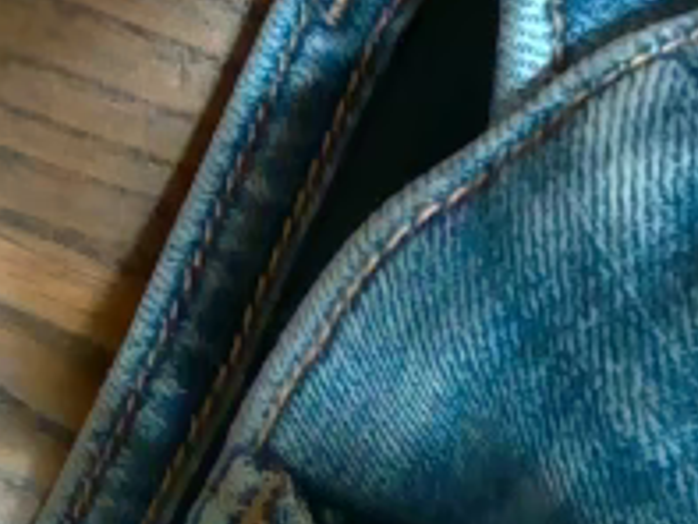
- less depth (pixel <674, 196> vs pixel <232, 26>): Pixel <674, 196>
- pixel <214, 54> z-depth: 10.3 cm
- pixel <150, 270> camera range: 10.9 cm
